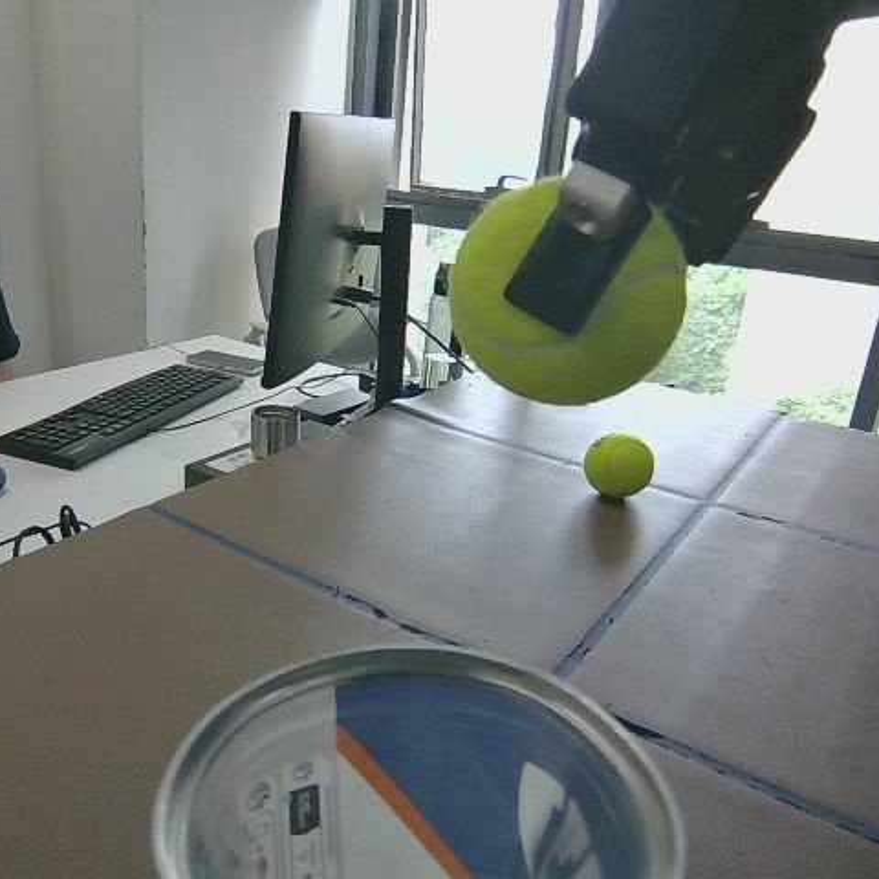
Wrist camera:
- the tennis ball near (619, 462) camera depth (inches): 33.2
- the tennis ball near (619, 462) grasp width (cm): 6.4
